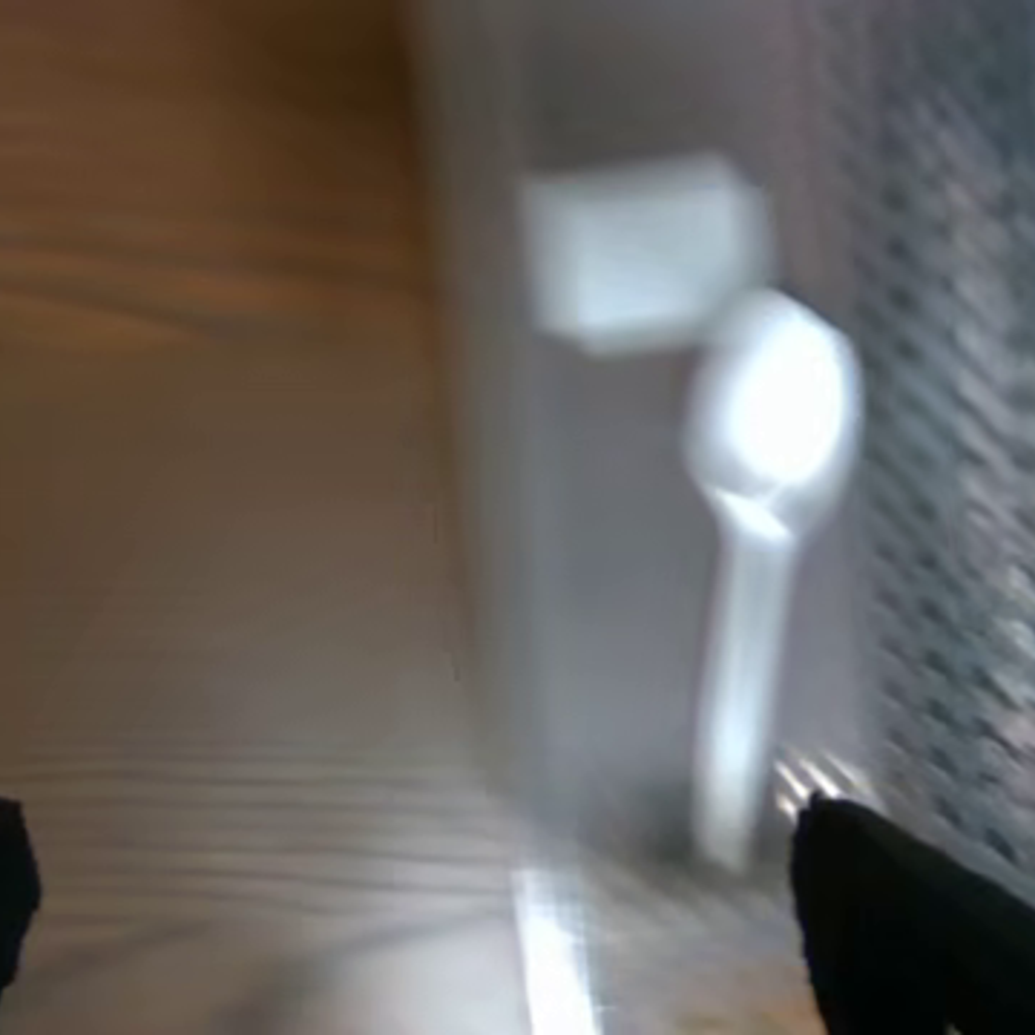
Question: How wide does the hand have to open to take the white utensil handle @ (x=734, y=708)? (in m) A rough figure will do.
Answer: Approximately 0.02 meters.

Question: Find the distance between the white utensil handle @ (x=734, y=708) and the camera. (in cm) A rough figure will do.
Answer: Approximately 29 centimeters.

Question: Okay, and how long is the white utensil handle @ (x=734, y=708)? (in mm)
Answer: Approximately 103 millimeters.

